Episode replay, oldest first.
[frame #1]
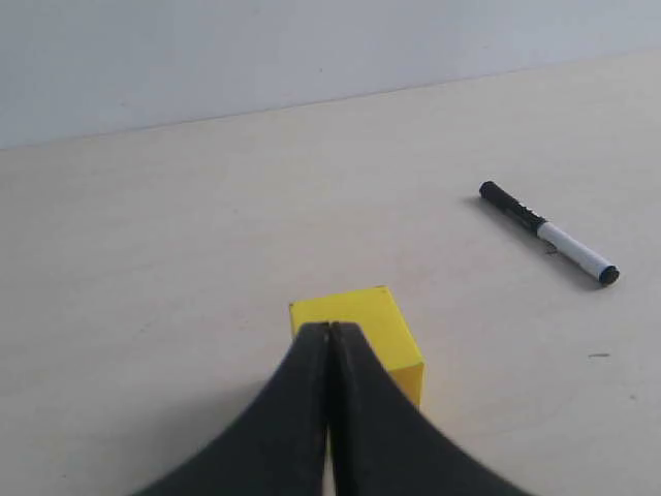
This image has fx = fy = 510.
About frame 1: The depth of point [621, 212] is 45.8 centimeters.
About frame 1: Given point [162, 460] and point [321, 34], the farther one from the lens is point [321, 34].
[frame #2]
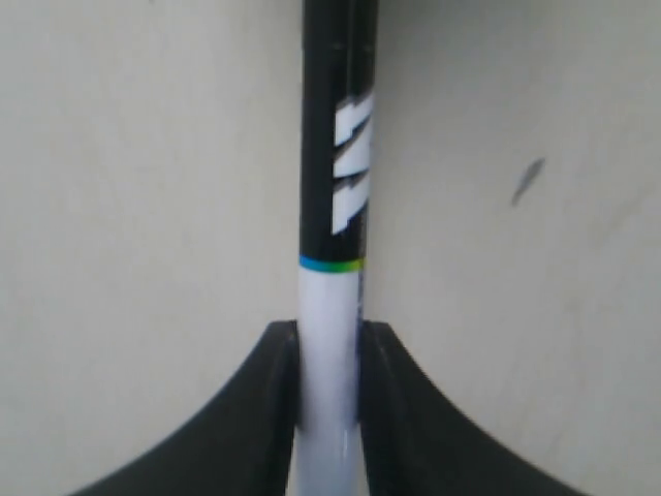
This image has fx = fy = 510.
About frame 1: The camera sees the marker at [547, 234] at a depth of 42.2 centimeters.
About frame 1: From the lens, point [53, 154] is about 60.1 centimeters away.
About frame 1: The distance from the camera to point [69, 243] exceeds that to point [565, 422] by 16.2 centimeters.
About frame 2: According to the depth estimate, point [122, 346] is 21.3 centimeters from the camera.
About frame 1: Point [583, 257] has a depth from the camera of 39.3 centimeters.
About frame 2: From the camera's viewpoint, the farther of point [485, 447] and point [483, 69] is point [483, 69].
